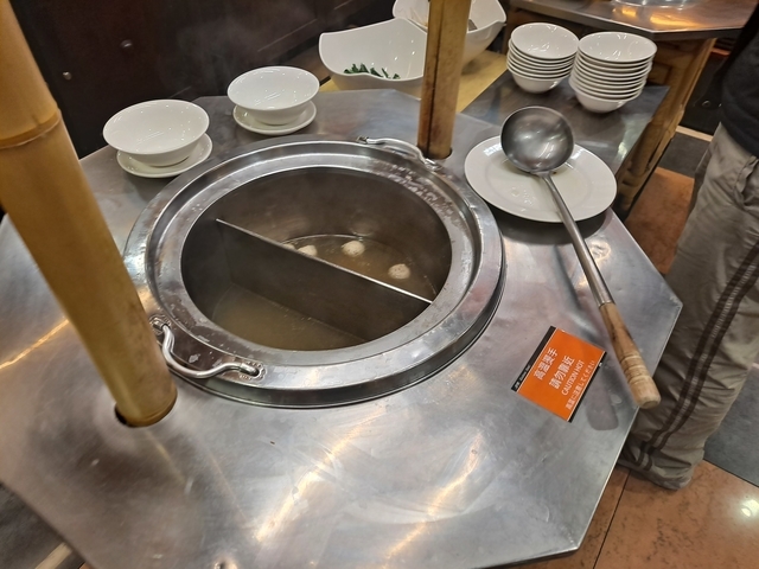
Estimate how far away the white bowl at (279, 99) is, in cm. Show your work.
Edges: (227, 89), (318, 89)
Physical size ≈ 16.5 cm
Size in the image = 318 − 227 = 91 px
Focal length ≈ 530 px
Depth = focal length × physical size ÷ size in the image = 530 × 16.5 ÷ 91 = 96.1 cm
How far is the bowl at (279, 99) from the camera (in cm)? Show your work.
Edges: (227, 89), (318, 89)
Physical size ≈ 16.5 cm
Size in the image = 318 − 227 = 91 px
Depth = focal length × physical size ÷ size in the image = 530 × 16.5 ÷ 91 = 96.1 cm
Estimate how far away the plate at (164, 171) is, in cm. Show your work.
Edges: (119, 165), (212, 146)
Physical size ≈ 16.0 cm
Size in the image = √((212 − 119)² + (165 − 146)²) = 95 px
Depth = focal length × physical size ÷ size in the image = 530 × 16.0 ÷ 95 = 89.3 cm
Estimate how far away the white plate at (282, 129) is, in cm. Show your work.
Edges: (233, 118), (316, 113)
Physical size ≈ 15.4 cm
Size in the image = √((316 − 233)² + (118 − 113)²) = 83 px
Depth = focal length × physical size ÷ size in the image = 530 × 15.4 ÷ 83 = 98.3 cm
